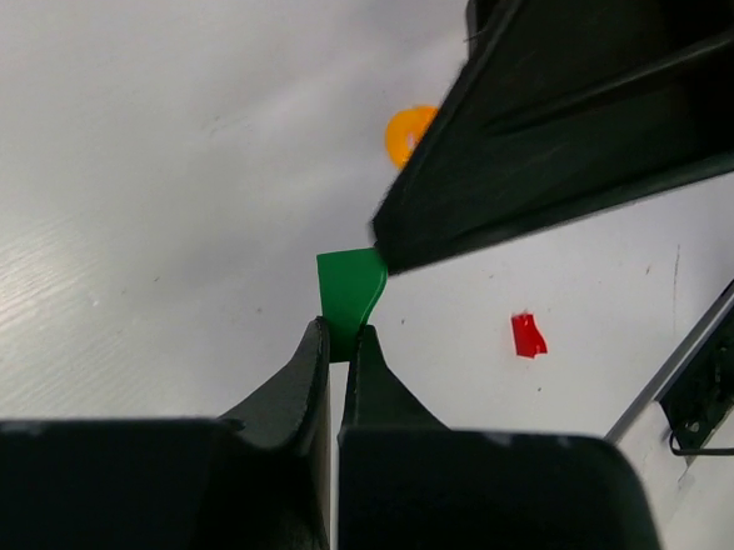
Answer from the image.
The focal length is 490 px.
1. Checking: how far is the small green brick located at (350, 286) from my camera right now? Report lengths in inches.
About 5.4 in
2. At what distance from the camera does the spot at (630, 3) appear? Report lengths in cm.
About 9.9 cm
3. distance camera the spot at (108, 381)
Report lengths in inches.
About 10.4 in
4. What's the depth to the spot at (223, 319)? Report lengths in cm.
About 29.1 cm
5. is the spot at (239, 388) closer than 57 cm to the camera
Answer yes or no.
Yes
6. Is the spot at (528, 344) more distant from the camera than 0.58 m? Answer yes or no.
No
